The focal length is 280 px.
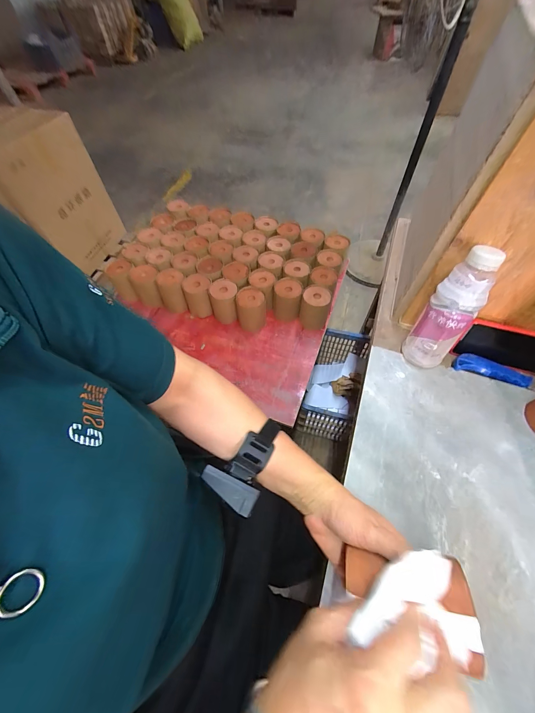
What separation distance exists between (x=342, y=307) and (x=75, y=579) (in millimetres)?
1469

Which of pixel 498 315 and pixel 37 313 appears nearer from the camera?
pixel 37 313

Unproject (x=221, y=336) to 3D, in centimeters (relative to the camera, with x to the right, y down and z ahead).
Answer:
(-14.5, -6.3, 86.4)

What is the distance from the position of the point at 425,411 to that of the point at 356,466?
147 mm

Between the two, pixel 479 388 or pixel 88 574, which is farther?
pixel 479 388

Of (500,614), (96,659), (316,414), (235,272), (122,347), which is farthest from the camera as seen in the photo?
(316,414)

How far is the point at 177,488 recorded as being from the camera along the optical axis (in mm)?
274

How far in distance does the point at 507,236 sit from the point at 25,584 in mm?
566

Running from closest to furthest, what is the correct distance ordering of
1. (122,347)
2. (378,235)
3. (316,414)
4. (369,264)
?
1. (122,347)
2. (316,414)
3. (369,264)
4. (378,235)

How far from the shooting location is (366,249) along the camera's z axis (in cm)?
163.4

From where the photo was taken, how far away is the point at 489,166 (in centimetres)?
31.5

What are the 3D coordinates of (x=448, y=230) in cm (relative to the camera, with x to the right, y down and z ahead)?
(25.2, -17.6, 38.5)

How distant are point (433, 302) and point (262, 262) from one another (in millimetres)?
562

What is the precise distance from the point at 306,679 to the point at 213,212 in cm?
109.1

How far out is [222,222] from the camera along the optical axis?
0.976 m

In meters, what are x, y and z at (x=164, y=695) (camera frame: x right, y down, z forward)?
(-0.117, 0.386, 0.316)

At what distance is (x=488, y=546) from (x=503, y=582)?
0.035m

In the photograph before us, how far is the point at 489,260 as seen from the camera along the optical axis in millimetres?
354

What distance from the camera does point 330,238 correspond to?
3.095 ft

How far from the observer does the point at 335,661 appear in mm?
183

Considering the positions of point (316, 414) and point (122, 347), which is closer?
point (122, 347)

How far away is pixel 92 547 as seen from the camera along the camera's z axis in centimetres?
17.6

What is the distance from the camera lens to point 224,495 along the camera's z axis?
30.5cm
